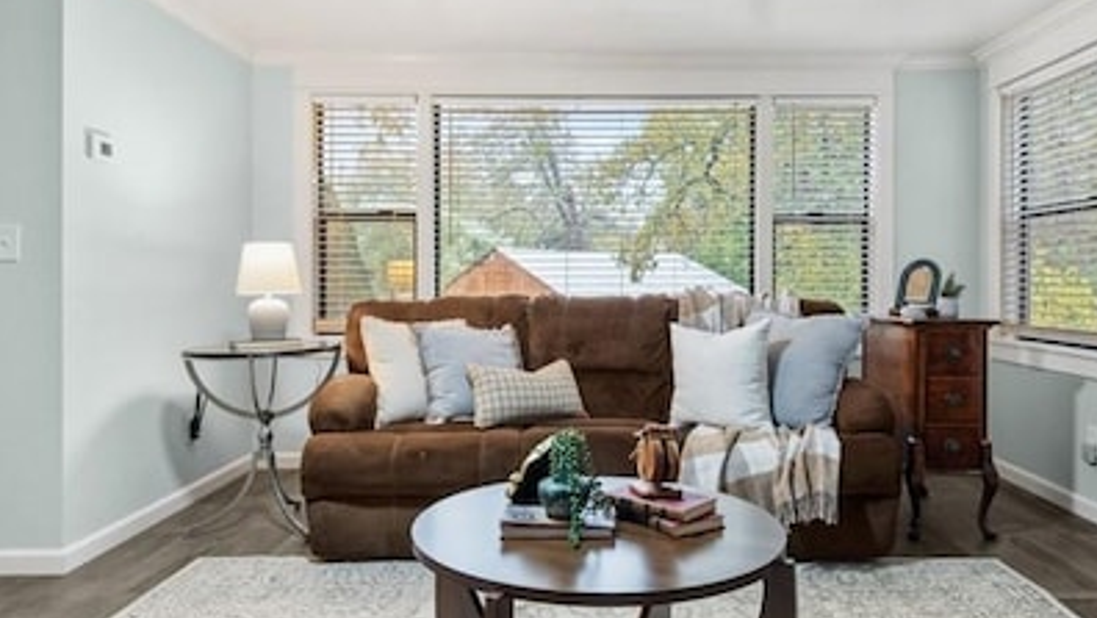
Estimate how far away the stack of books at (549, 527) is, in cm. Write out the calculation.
Edges: (499, 522), (616, 524)
True size ≈ 27.3 cm
Size in pixels = √((616 - 499)² + (524 - 522)²) = 117 px
Focal length ≈ 820 px
Distance from the camera = focal length × true size / size in pixels = 820 × 27.3 / 117 = 191.3 cm
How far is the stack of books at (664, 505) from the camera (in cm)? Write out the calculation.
Edges: (605, 490), (722, 519)
True size ≈ 29.5 cm
Size in pixels = √((722 - 605)² + (519 - 490)²) = 121 px
Distance from the camera = focal length × true size / size in pixels = 820 × 29.5 / 121 = 199.9 cm
